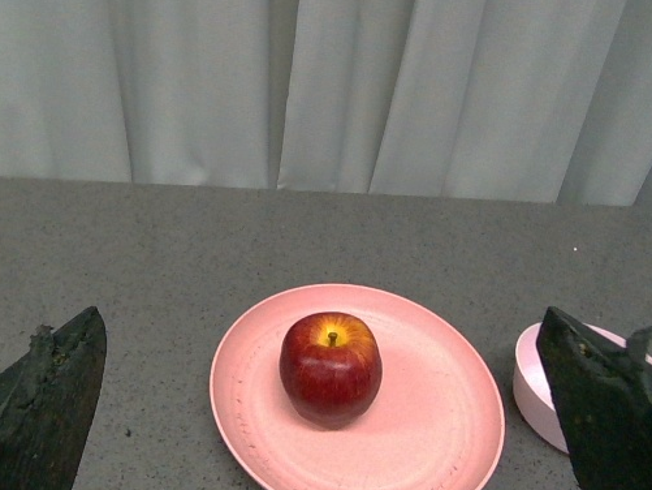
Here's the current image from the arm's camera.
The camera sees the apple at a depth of 36.8 centimeters.
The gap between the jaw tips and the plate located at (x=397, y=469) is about 32.7 centimeters.
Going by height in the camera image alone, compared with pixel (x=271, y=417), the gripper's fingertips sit higher.
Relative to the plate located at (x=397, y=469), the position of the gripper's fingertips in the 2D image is higher.
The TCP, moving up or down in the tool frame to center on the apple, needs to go 20.0 centimeters down.
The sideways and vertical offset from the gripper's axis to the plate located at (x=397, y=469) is 8.4 centimeters right and 27.3 centimeters down.
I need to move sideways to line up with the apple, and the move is 3.4 centimeters right.
